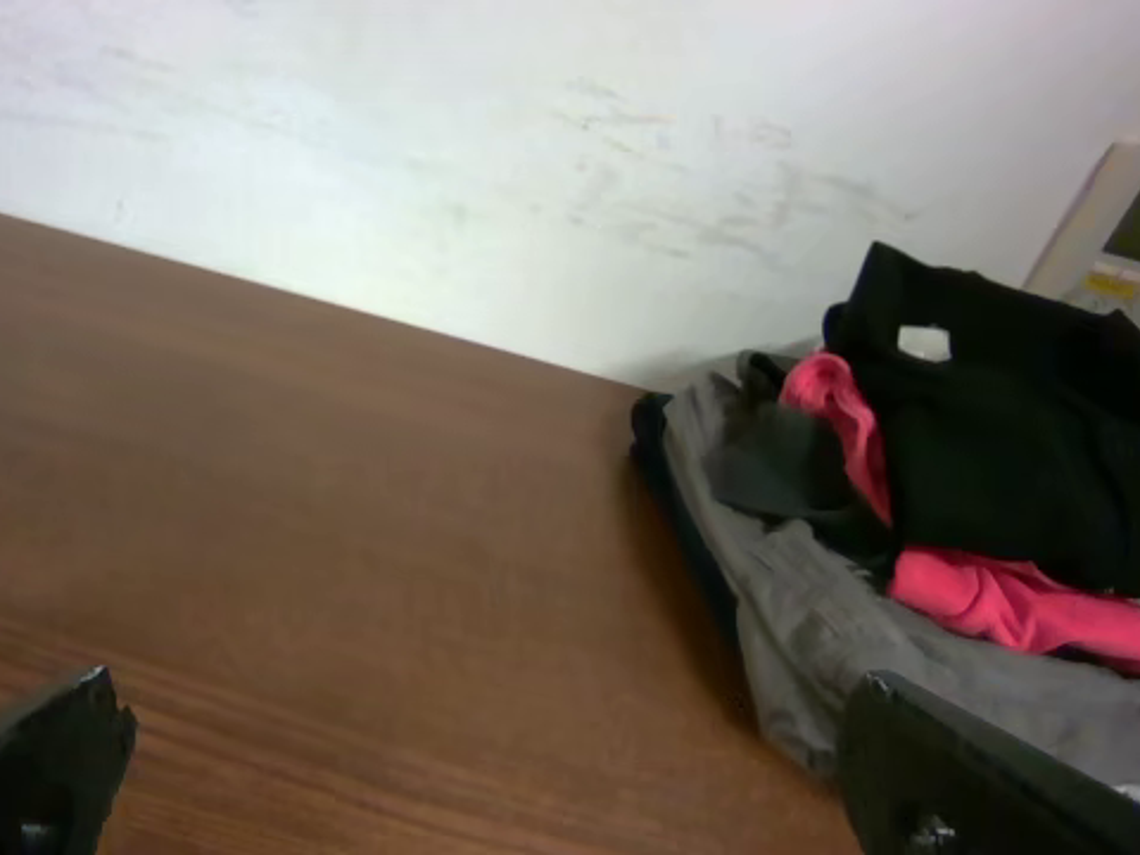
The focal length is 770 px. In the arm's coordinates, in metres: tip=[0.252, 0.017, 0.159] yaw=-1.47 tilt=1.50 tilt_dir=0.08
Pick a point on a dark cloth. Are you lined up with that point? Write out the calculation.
Dark cloth: at (775, 464)
Where the gripper would land if lowered straight down: below the picture
Offset right in the picture ≈ 0.170 m
Offset up in the picture ≈ 0.261 m
Picture right, in the arm's axes = (cos(yaw), sin(yaw)) = (cos(-1.47), sin(-1.47)) = (0.101, -0.995)
Picture up, in the arm's axes = (-sin(yaw), cos(yaw)) = (0.995, 0.101)
Move = offset right · picture right + offset up · picture up = 0.170 · (0.101, -0.995) + 0.261 · (0.995, 0.101) = (0.277, -0.143) m
Target = tip + move = (0.252, 0.017) + (0.277, -0.143) = (0.529, -0.126) m
Length of the move = √(0.277² + (-0.143)²) = 0.312 m
Lined up (within 0.02 m)? 0.312 ≥ 0.02, so no
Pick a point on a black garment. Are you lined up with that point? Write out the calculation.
Black garment: at (1060, 447)
Where the gripper would land if lowered straight down: below the picture
Offset right in the picture ≈ 0.261 m
Offset up in the picture ≈ 0.218 m
Picture right, in the arm's axes = (cos(yaw), sin(yaw)) = (cos(-1.47), sin(-1.47)) = (0.101, -0.995)
Picture up, in the arm's axes = (-sin(yaw), cos(yaw)) = (0.995, 0.101)
Move = offset right · picture right + offset up · picture up = 0.261 · (0.101, -0.995) + 0.218 · (0.995, 0.101) = (0.243, -0.238) m
Target = tip + move = (0.252, 0.017) + (0.243, -0.238) = (0.495, -0.221) m
Length of the move = √(0.243² + (-0.238)²) = 0.340 m
Lined up (within 0.02 m)? 0.340 ≥ 0.02, so no
